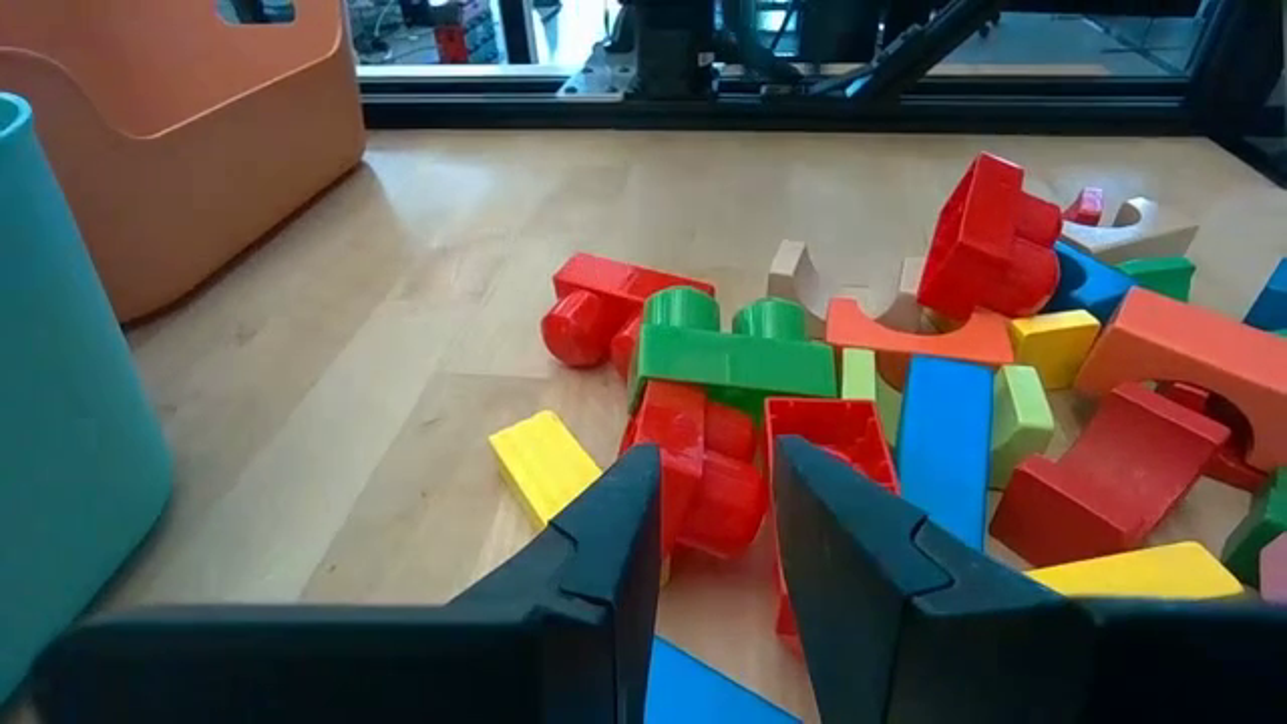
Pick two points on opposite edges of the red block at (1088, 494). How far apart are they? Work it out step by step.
True size ≈ 6.4 cm
Endpoints: (1029, 562), (1171, 400)
Size in the image = √((1171 − 1029)² + (562 − 400)²) = 215 px
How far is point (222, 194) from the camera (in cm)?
31.9
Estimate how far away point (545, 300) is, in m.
0.303
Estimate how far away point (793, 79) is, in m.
0.467
